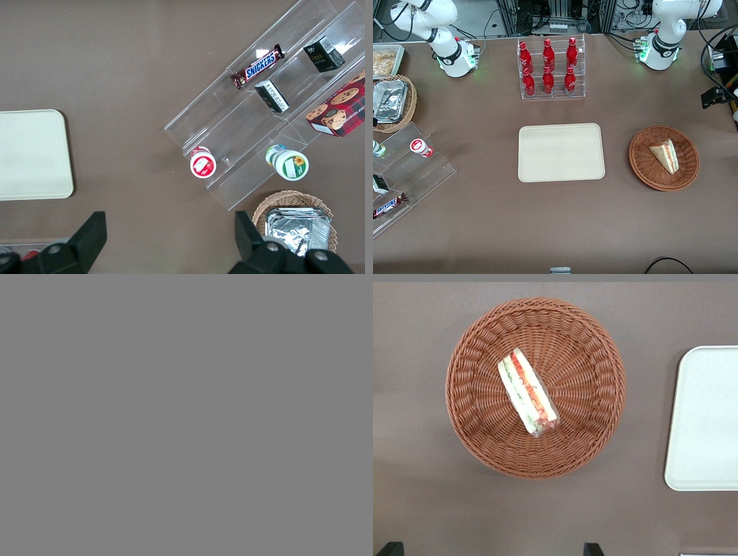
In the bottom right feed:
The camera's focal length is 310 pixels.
Give me the direct distance from the basket @ column 580, row 426 to the sandwich @ column 528, row 392.
[A] 14.2 centimeters [B] 9.0 centimeters
A
What depth would a depth sensor at the camera report for the basket @ column 580, row 426?
[A] 55.2 centimeters [B] 26.4 centimeters
A
Can you estimate how wide the basket @ column 580, row 426 actually is?
[A] 29.0 centimeters [B] 59.6 centimeters [C] 122.6 centimeters
A
How wide is the sandwich @ column 528, row 392 where the fingers would close on it?
[A] 16.5 centimeters [B] 28.9 centimeters [C] 9.4 centimeters [D] 5.3 centimeters
D
Report the depth value at the sandwich @ column 528, row 392.
[A] 45.9 centimeters [B] 71.6 centimeters
A
